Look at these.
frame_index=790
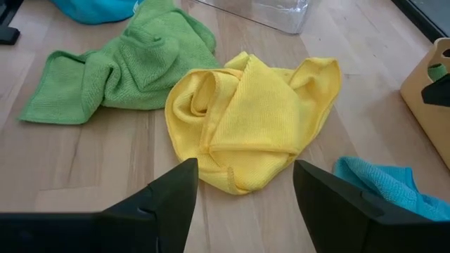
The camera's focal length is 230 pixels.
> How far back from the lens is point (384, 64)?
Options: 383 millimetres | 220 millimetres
383 millimetres
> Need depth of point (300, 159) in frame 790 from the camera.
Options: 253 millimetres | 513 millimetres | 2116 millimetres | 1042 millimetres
253 millimetres
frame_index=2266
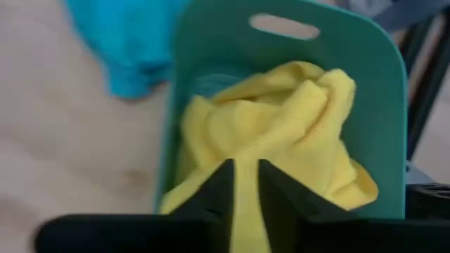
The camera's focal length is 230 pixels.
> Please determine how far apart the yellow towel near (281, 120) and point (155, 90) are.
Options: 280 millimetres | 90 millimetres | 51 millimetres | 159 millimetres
159 millimetres
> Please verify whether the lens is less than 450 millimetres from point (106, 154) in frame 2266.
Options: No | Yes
Yes
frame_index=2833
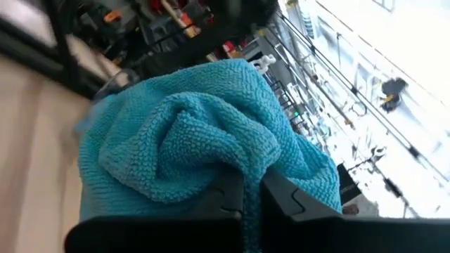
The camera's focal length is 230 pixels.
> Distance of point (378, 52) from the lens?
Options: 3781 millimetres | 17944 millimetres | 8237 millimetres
3781 millimetres
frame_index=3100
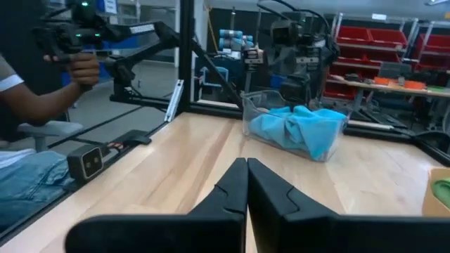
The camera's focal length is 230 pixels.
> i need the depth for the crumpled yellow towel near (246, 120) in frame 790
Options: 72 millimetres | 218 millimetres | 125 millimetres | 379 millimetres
218 millimetres
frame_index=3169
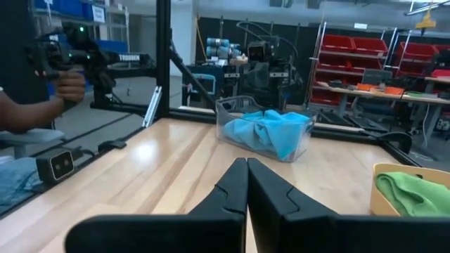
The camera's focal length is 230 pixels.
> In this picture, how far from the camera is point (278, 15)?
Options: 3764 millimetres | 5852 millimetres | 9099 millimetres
3764 millimetres
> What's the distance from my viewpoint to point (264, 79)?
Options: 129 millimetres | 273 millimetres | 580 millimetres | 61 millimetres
580 millimetres
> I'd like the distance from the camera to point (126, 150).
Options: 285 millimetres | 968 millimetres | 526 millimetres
526 millimetres
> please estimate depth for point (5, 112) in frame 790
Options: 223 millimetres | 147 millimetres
223 millimetres
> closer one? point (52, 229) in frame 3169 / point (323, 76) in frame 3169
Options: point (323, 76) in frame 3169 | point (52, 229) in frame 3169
point (52, 229) in frame 3169
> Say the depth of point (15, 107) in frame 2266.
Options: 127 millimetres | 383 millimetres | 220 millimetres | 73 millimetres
220 millimetres
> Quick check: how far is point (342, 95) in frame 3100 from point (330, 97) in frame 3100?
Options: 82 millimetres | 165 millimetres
165 millimetres
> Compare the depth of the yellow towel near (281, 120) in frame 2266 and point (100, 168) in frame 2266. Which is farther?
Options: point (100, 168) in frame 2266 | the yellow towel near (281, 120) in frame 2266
point (100, 168) in frame 2266
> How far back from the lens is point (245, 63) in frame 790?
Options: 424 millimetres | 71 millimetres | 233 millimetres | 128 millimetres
233 millimetres
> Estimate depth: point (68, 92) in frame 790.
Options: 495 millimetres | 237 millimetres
237 millimetres
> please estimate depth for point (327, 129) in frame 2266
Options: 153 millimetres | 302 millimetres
153 millimetres
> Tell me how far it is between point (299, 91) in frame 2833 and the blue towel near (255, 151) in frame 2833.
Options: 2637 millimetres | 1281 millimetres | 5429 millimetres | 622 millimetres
5429 millimetres
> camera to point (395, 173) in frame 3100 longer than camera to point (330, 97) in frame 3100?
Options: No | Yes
No
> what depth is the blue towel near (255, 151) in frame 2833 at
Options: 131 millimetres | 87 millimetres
87 millimetres
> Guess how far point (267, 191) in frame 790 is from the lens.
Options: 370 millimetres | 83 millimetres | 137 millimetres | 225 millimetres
225 millimetres
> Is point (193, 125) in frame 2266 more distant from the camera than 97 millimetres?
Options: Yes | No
Yes
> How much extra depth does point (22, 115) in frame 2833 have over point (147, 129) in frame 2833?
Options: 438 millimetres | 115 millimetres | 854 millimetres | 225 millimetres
225 millimetres
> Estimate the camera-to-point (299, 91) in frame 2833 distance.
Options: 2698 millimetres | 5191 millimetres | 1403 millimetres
5191 millimetres
